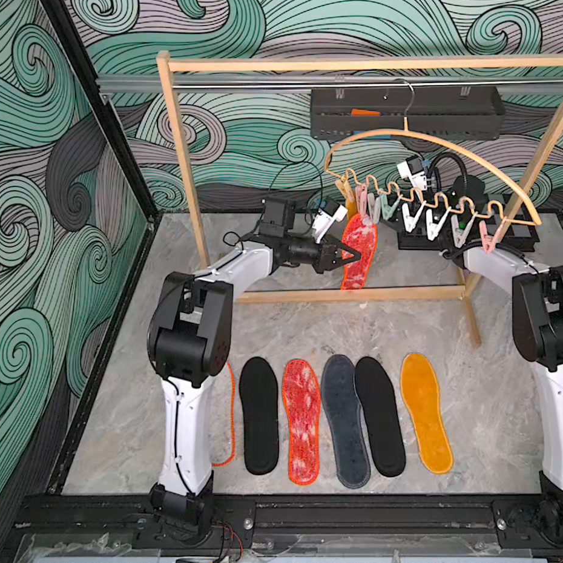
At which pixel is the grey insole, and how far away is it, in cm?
(342, 399), 89.0 cm
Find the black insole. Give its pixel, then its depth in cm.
(258, 378), 92.6 cm
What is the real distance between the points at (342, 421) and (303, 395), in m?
0.094
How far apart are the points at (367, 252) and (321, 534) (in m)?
0.520
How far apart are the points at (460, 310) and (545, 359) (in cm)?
41.1
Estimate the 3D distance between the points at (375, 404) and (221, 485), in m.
0.319
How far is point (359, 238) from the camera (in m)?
0.915
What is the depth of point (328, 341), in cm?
98.4
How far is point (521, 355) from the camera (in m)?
0.649
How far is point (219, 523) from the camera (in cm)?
74.6
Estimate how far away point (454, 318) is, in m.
1.015
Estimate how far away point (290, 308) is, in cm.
103.4
